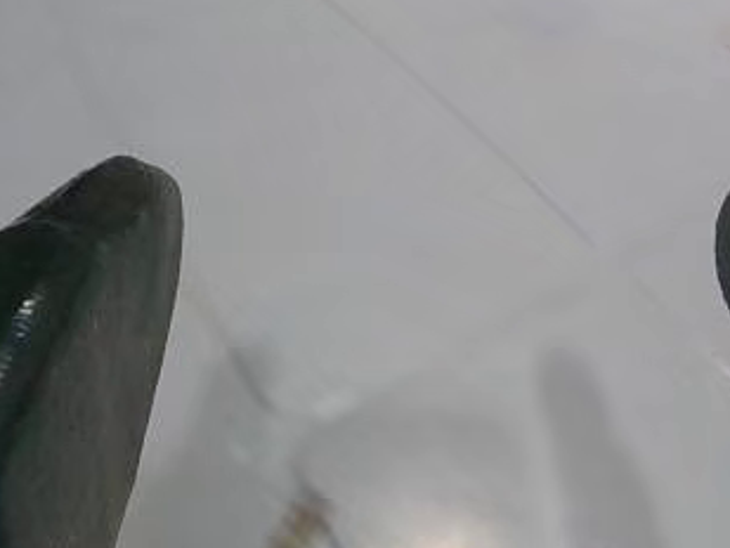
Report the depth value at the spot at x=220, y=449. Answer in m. 0.207
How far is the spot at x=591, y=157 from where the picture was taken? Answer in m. 0.310
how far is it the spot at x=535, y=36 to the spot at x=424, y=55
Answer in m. 0.053
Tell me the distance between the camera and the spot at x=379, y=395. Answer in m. 0.223
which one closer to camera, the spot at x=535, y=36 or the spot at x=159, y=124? spot at x=159, y=124
